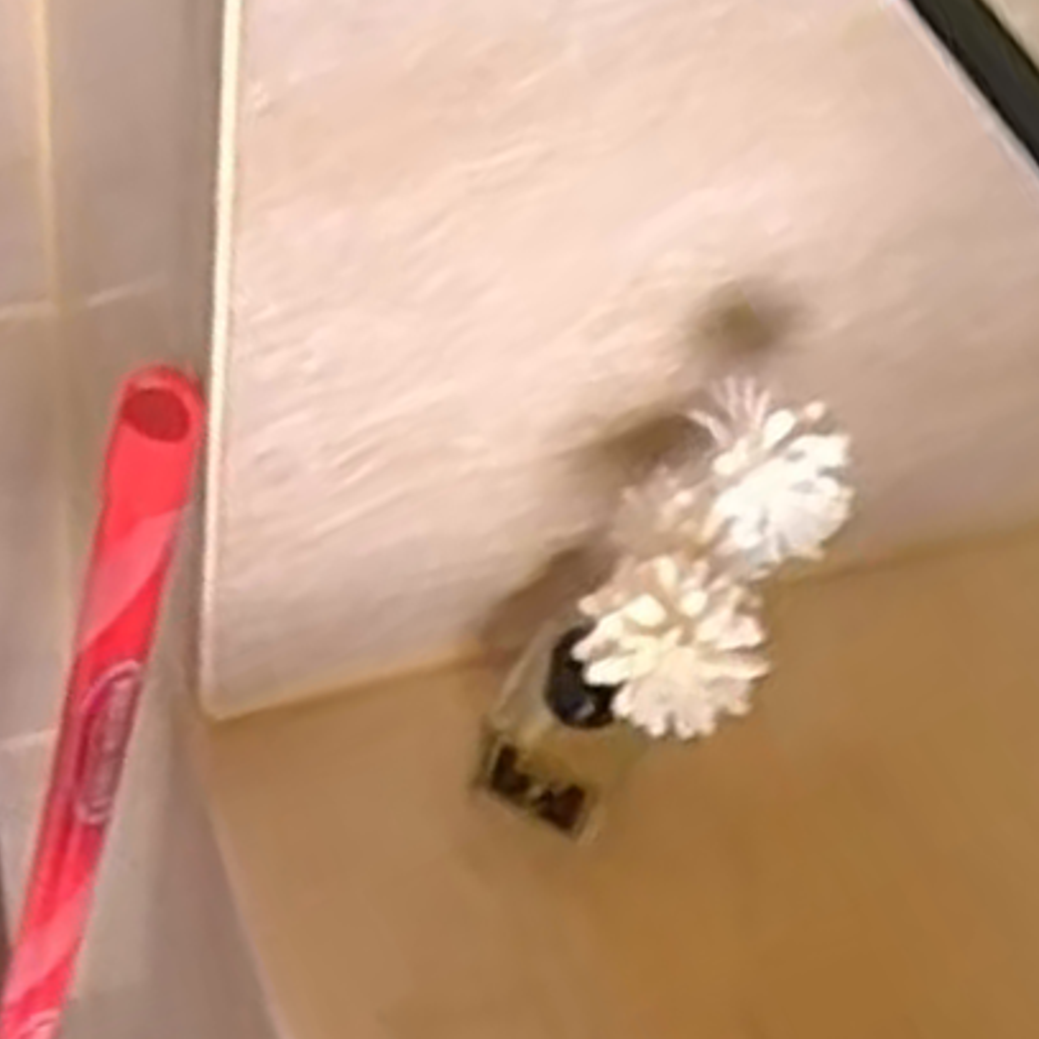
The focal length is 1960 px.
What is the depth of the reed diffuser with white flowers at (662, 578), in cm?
50.8
